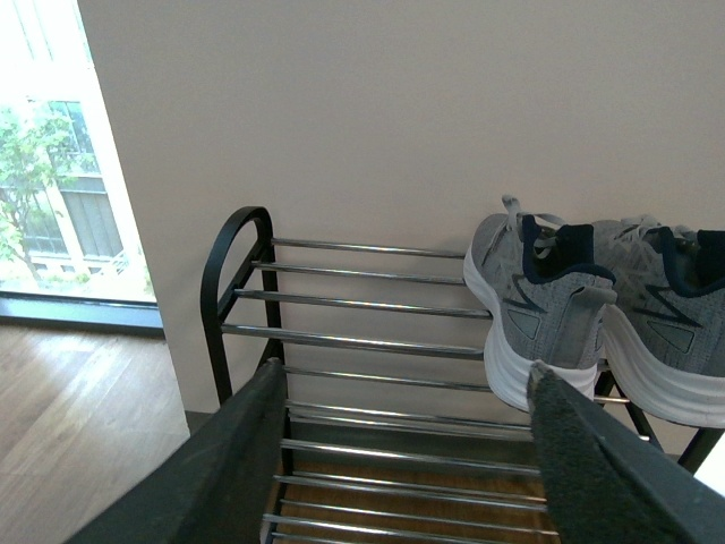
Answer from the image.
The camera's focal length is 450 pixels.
Distance from the fingertips to the grey knit sneaker near (665, 323): 0.306 metres.
